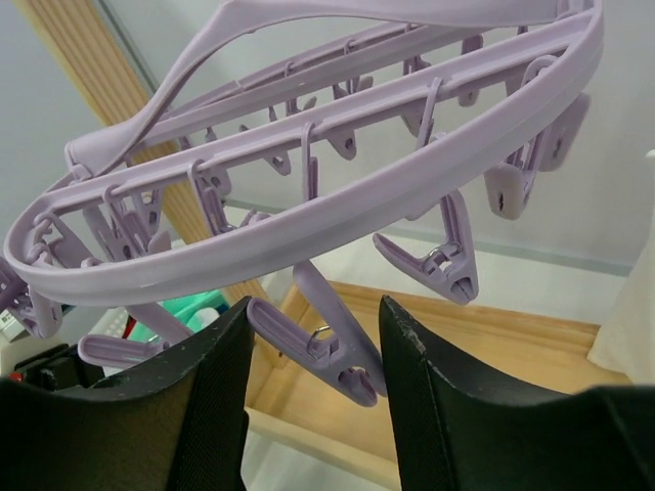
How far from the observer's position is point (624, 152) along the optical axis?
46.7 centimetres

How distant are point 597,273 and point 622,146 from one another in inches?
7.47

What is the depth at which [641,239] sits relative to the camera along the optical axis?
0.530 meters

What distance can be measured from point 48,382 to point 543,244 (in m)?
0.636

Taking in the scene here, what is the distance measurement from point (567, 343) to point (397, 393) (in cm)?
47.1

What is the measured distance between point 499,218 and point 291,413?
42.7 cm

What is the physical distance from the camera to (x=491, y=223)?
2.099 ft

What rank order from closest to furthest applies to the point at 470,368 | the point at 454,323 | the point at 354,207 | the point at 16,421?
the point at 16,421
the point at 470,368
the point at 354,207
the point at 454,323

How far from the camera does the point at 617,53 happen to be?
406 millimetres

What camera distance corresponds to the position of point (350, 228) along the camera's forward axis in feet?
0.399

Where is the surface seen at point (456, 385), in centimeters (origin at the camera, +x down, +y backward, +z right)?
(2.5, -7.3, 2.4)

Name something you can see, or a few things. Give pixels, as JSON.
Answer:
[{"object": "springy lavender peg", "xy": [331, 345]}]

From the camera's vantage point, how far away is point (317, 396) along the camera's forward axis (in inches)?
21.58

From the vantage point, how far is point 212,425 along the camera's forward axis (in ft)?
0.284

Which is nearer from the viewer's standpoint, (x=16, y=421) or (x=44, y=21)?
(x=16, y=421)

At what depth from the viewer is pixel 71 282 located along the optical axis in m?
0.147

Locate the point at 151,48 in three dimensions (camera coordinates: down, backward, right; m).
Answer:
(-0.386, -0.765, -0.338)

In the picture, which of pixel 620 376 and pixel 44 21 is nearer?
pixel 44 21
